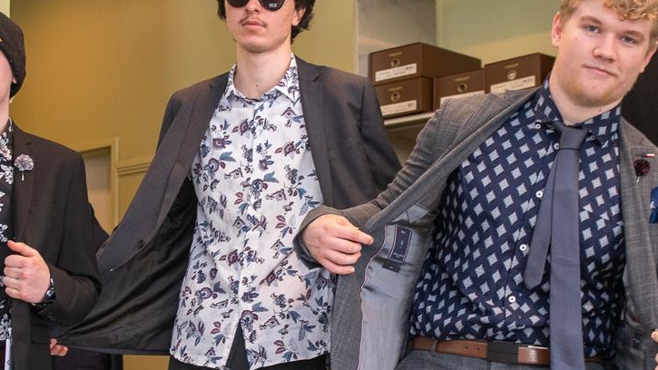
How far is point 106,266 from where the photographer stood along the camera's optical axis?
2.75 metres

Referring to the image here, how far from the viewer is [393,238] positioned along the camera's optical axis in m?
2.31

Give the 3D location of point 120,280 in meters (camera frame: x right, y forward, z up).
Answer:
(-0.51, 2.81, -0.24)

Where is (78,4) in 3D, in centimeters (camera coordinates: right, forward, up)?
(-155, 711, 111)

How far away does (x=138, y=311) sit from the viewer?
9.25 ft

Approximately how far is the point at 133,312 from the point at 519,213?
1.08m

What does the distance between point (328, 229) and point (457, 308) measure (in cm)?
29

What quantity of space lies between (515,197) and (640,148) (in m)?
0.26

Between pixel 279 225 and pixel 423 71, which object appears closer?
pixel 279 225

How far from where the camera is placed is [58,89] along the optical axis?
718 centimetres

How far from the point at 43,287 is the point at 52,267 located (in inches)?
4.9

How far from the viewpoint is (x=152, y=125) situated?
6435mm

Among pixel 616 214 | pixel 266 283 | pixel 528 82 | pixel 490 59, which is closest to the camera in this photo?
pixel 616 214

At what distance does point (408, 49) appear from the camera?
14.8 ft

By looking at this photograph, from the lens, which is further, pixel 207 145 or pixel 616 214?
pixel 207 145

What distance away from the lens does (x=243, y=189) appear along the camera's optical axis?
2730 millimetres

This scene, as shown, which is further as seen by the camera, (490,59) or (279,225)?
(490,59)

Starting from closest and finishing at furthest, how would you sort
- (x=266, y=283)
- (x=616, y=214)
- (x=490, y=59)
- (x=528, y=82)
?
(x=616, y=214) → (x=266, y=283) → (x=528, y=82) → (x=490, y=59)

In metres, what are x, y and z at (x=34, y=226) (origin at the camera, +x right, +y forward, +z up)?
(-0.67, 2.62, -0.09)

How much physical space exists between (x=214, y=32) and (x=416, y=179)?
13.3ft

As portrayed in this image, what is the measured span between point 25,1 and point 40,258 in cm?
534

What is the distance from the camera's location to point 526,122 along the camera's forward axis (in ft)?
7.47

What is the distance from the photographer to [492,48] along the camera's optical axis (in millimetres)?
4958
